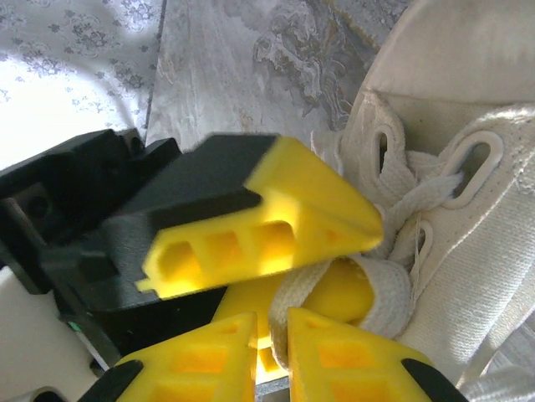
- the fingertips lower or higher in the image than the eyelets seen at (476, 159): lower
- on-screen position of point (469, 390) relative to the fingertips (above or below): below
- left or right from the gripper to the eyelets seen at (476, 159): right
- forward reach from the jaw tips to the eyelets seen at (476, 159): 1.8 cm
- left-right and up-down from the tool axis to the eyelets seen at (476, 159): 5.8 cm right; 4.3 cm up
